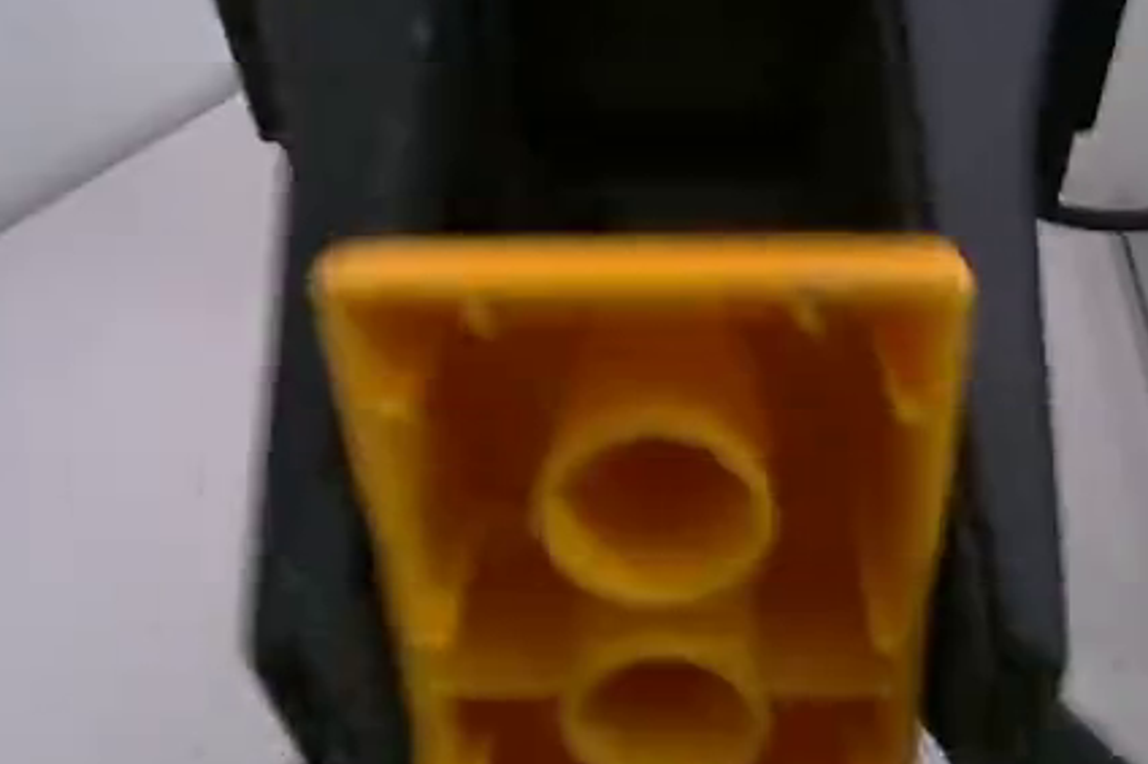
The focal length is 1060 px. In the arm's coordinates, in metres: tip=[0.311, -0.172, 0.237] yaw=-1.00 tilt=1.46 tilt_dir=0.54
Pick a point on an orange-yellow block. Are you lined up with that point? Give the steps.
Orange-yellow block: at (653, 459)
Going straight down, the gripper lands at: (708, 716)
Gap right in the picture ≈ -0.011 m
Gap up in the picture ≈ -0.011 m, ignoring height (the point only appears above the landing spot because of the viewpoint)
Picture right, in the arm's axes = (cos(yaw), sin(yaw)) = (cos(-1.00), sin(-1.00)) = (0.540, -0.841)
Picture up, in the arm's axes = (-sin(yaw), cos(yaw)) = (0.841, 0.540)
Move = gap right × picture right + gap up × picture up = -0.011 × (0.540, -0.841) + (-0.011) × (0.841, 0.540) = (-0.015, 0.003) m
Target = tip + move = (0.311, -0.172) + (-0.015, 0.003) = (0.296, -0.169) m
Length of the move = √((-0.015)² + 0.003²) = 0.015 m
Lined up (within 0.02 m)? 0.015 < 0.02, so yes
